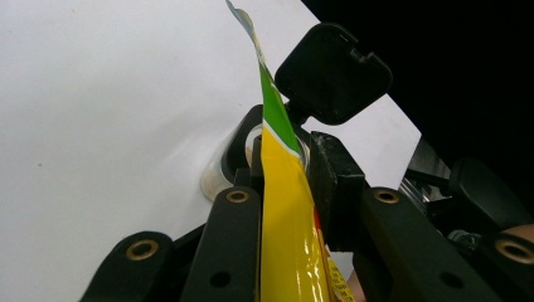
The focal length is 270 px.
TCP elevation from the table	173 mm
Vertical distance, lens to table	262 mm
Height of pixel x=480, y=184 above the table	69 mm
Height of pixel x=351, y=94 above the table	129 mm
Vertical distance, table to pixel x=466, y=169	68 mm
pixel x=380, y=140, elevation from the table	0 mm
